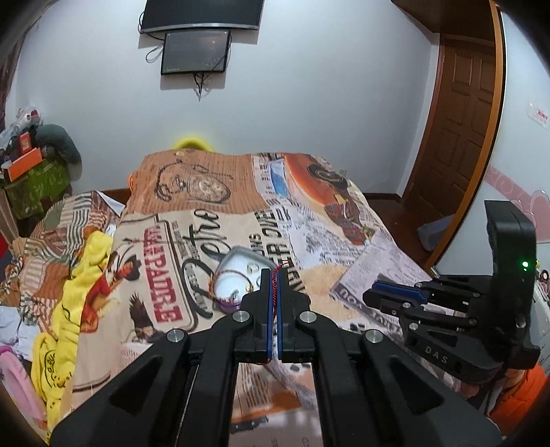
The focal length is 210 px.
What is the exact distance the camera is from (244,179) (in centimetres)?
71.2

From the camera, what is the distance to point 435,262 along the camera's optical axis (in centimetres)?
106.4

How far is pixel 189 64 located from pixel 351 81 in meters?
1.149

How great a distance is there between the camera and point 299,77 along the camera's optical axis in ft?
3.896

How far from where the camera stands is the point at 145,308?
0.235 meters

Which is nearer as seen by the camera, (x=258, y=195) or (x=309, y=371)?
(x=309, y=371)

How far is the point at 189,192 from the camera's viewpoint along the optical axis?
0.544 metres

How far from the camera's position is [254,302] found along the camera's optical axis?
0.093m

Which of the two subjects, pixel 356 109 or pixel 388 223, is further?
pixel 388 223

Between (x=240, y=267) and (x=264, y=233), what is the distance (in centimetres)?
11.5

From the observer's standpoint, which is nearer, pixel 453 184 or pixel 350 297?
pixel 350 297

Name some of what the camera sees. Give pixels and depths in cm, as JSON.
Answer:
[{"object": "dark screen", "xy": [195, 52], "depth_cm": 86.1}, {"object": "newspaper-print bedspread", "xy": [171, 240], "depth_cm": 36.6}]

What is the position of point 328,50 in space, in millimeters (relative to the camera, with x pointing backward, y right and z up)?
(-1093, 375, 1208)

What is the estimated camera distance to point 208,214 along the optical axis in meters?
0.460

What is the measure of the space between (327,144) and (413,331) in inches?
64.08

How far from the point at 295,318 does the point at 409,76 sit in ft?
7.275

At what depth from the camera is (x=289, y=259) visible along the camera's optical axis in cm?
37.3

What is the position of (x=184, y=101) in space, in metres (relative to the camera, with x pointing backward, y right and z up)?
(-1.089, -0.573, 0.754)
